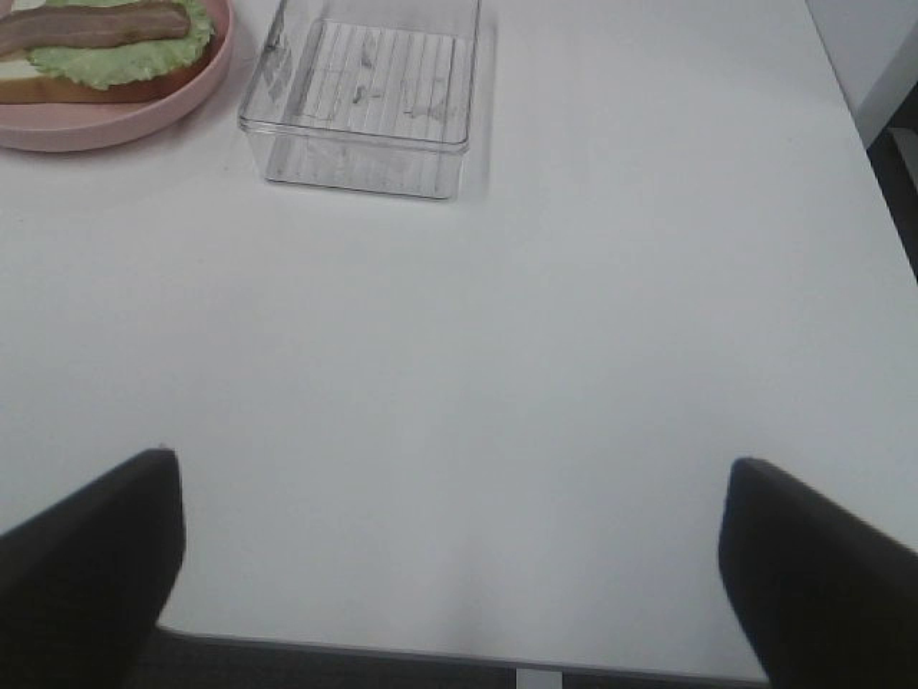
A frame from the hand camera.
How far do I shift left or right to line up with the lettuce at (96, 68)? Left: 21.6 cm
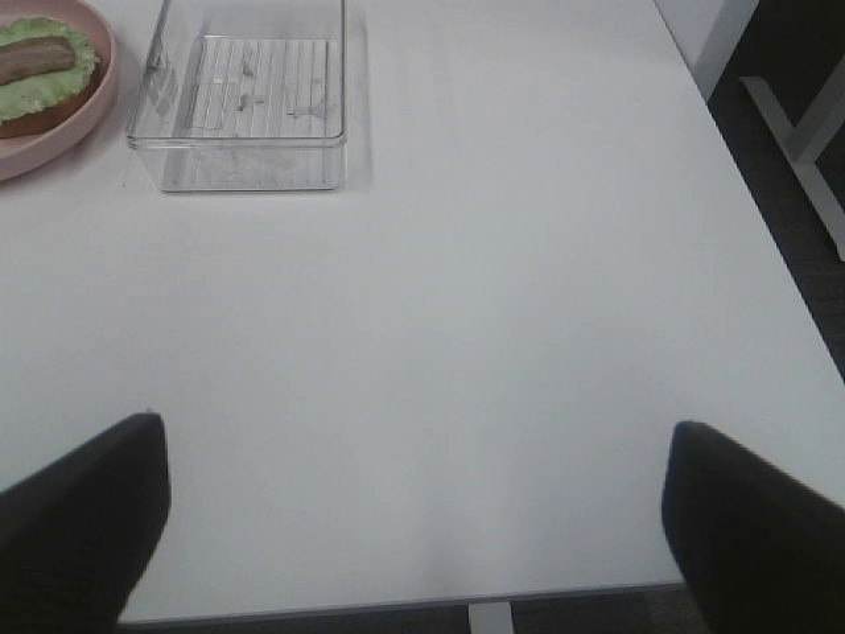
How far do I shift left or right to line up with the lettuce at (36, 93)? Left: 25.1 cm
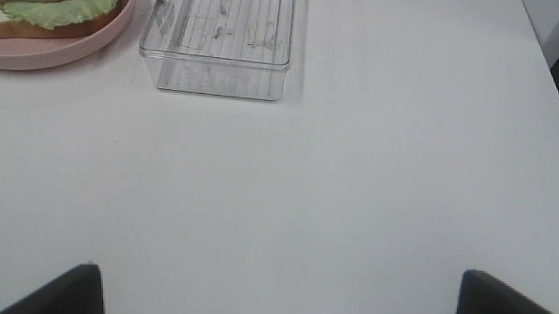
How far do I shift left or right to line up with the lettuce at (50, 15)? Left: 21.4 cm
